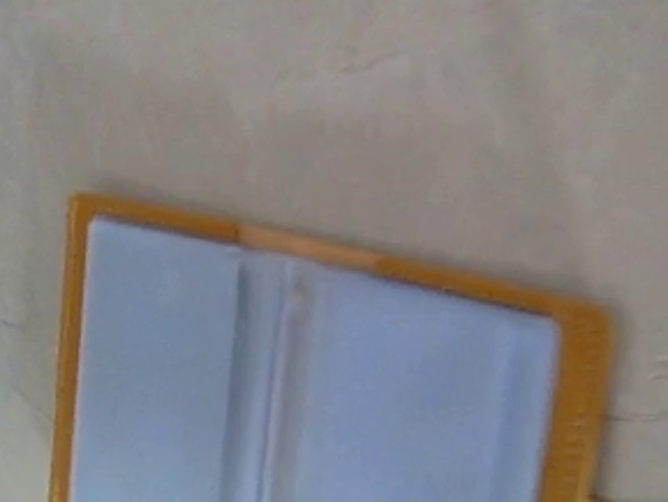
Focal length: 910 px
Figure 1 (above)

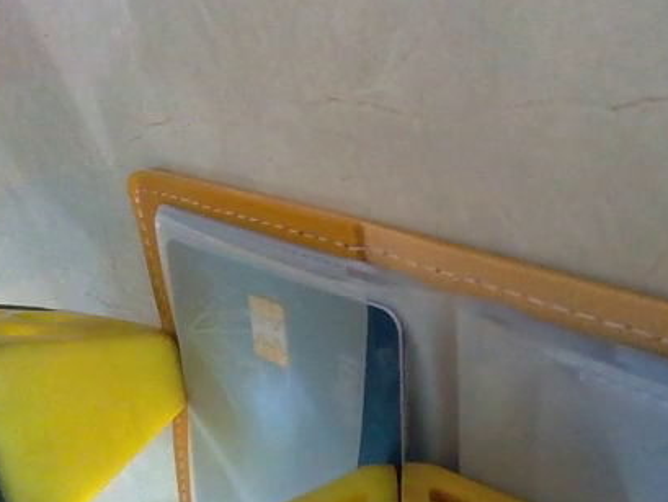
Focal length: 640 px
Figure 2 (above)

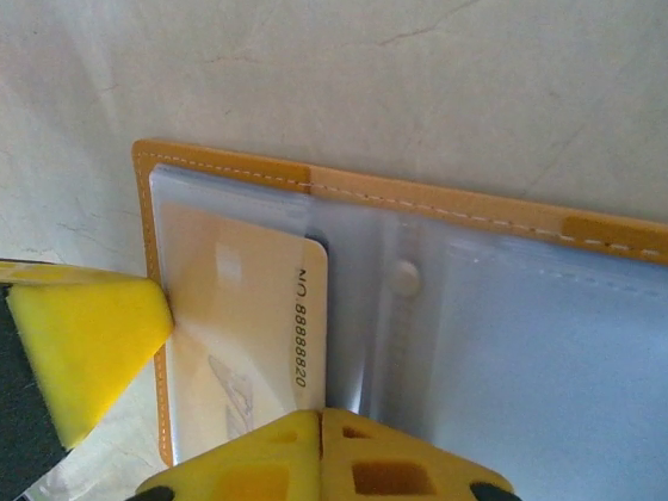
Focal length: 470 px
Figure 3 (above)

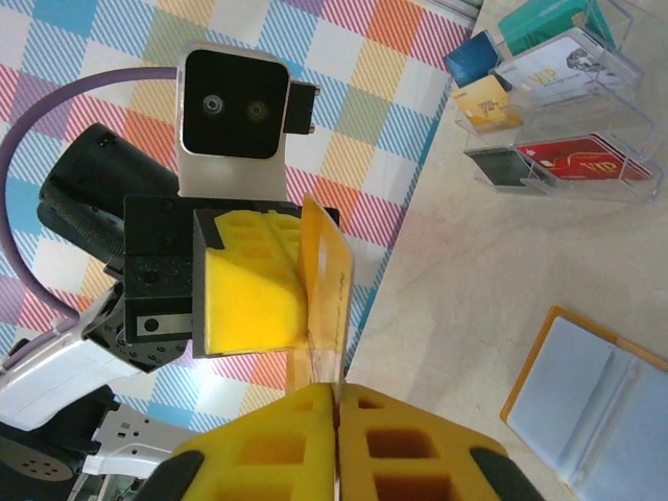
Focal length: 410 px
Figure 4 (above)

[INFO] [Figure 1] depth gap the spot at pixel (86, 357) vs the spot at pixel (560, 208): 7.8 cm
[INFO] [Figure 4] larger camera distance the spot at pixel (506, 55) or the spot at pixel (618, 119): The spot at pixel (506, 55)
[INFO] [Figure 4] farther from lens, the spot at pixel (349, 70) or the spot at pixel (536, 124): The spot at pixel (349, 70)
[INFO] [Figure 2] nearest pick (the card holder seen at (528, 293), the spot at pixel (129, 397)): The card holder seen at (528, 293)
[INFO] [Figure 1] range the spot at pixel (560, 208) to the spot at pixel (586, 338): 2.7 cm
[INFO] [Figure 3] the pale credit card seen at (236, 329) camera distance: 11.2 cm
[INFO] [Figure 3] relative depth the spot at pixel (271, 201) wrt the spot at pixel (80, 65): -3.1 cm
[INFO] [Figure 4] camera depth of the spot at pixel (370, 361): 67.8 cm
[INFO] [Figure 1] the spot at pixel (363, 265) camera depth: 21.4 cm
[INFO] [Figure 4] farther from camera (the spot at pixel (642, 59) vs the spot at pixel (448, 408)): The spot at pixel (448, 408)
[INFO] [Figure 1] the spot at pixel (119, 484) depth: 25.9 cm
